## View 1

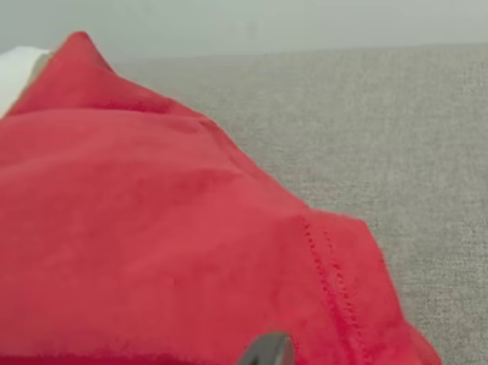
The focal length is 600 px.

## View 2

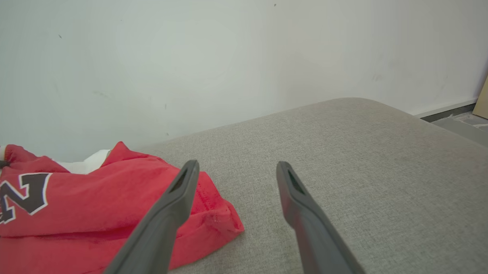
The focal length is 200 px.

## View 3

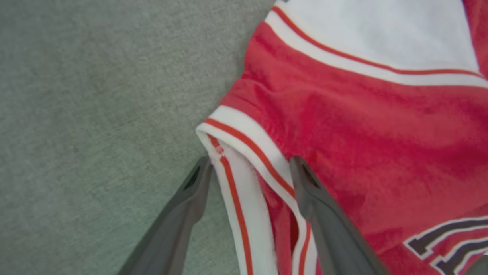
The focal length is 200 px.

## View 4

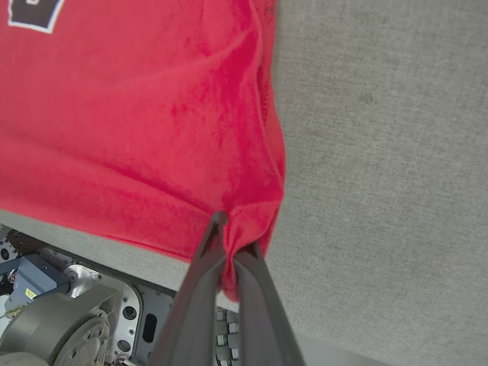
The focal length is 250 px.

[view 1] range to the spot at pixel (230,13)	62.3 centimetres.
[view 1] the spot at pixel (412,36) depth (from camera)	58.5 centimetres.
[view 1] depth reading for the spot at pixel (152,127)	21.1 centimetres.
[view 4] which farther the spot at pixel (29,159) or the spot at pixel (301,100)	The spot at pixel (29,159).
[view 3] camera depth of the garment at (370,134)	11.2 centimetres.
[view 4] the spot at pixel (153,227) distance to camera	15.5 centimetres.
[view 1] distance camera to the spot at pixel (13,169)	19.5 centimetres.
